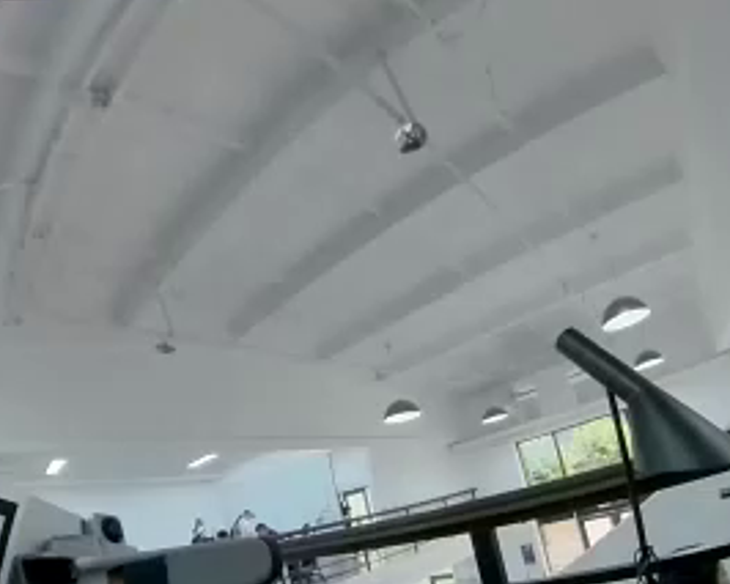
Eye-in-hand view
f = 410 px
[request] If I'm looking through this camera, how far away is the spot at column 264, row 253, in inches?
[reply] It's roughly 166.7in from the lens.
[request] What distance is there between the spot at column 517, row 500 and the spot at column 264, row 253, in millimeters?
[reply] They're about 3744mm apart.
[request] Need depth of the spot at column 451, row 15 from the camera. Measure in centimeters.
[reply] It's about 243.5cm away.
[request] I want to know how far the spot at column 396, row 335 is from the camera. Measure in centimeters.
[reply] Approximately 572.9cm.
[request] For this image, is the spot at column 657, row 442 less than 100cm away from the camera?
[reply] Yes.
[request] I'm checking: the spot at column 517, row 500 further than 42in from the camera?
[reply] No.
